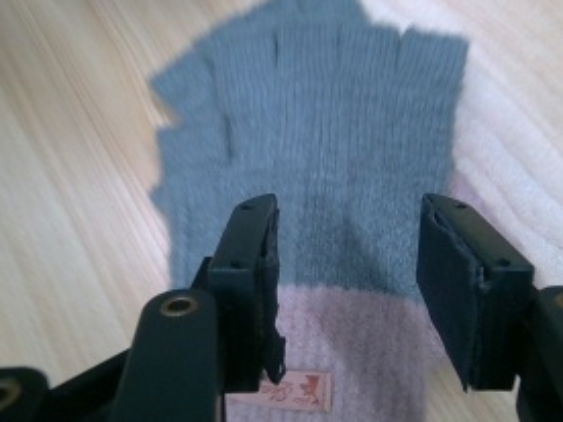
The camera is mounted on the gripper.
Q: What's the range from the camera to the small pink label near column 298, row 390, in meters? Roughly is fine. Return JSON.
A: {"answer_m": 0.14}
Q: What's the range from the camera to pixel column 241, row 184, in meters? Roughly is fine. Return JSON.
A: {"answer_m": 0.16}
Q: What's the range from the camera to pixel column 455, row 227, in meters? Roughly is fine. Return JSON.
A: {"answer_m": 0.08}
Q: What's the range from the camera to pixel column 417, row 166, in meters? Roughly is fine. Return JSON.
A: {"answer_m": 0.15}
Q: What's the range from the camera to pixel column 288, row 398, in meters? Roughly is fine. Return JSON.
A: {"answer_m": 0.14}
